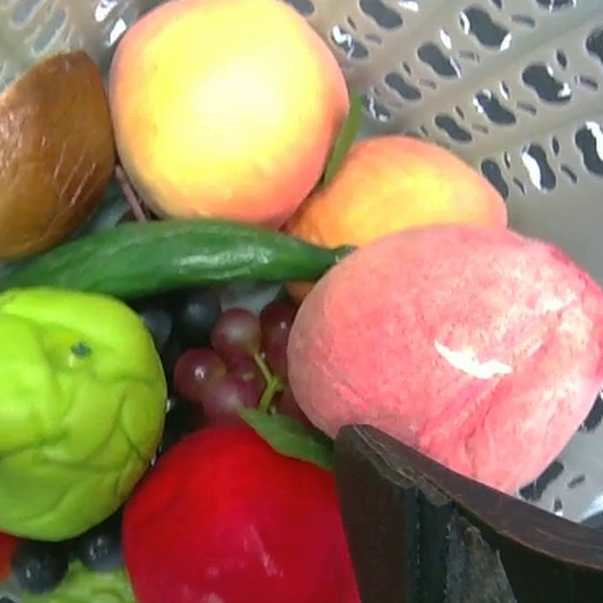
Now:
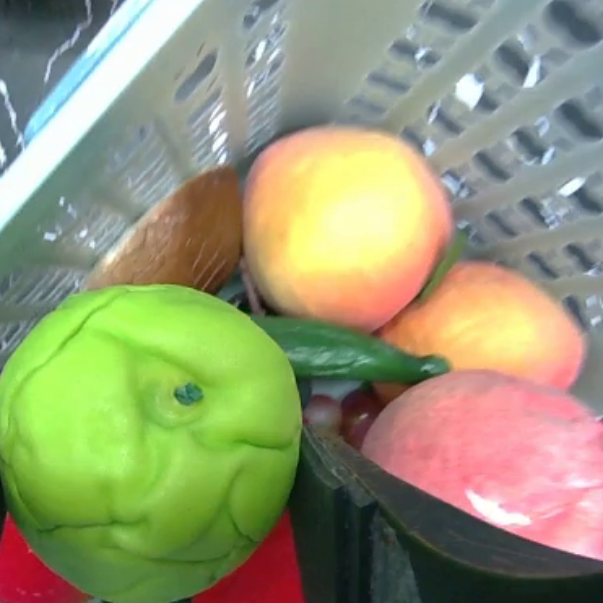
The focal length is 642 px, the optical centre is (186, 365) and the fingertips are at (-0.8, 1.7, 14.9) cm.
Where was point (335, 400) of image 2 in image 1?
[252, 314]
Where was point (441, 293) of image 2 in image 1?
[344, 173]
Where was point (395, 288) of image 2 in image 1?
[293, 175]
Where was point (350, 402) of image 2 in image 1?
[267, 312]
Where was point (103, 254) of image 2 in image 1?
out of view
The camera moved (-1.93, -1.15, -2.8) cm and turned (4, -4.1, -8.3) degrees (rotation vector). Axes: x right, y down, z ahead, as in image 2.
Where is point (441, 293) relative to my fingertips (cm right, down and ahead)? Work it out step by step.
In image 1: (344, 173)
Lens distortion: small
Corrected for the turn = (344, 173) rotated by (-4, 4.1, 8.3) degrees = (414, 245)
Shift in y = 245 - 293 = -48 px
Pixels from centre = 245 - 365 = -120 px
Depth = (focal length * move down - pixels from centre * move ahead) / shift = (642 * (-1.15) - (-120) * (-2.8)) / (-48) = (-738.3 - 336) / (-48) = -1074.3 / (-48) = 22.4 cm
Right of the camera = (x - centre x) * depth / focal length = (441 - 186) * 22.4 / 642 = 8.9 cm
Down from the camera = (y - centre y) * depth / focal length = (293 - 365) * 22.4 / 642 = -2.5 cm
From the fingertips = (right, down, depth) - fingertips = (8.9, -2.5, 22.4) - (-0.8, 1.7, 14.9) = (9.7, -4.2, 7.5) cm
Is that point where the fingertips would close? no
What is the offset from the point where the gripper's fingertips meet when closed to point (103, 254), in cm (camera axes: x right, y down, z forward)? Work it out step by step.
In image 1: out of view, so can't triangulate
Depth ≈ 20.2 cm
Right of the camera = (x - centre x) * depth / focal length = (103 - 186) * 20.2 / 642 = -2.6 cm
Down from the camera = (y - centre y) * depth / focal length = (254 - 365) * 20.2 / 642 = -3.5 cm
From the fingertips = (right, down, depth) - fingertips = (-2.6, -3.5, 20.2) - (-0.8, 1.7, 14.9) = (-1.8, -5.2, 5.3) cm
Is that point where the fingertips would close? no
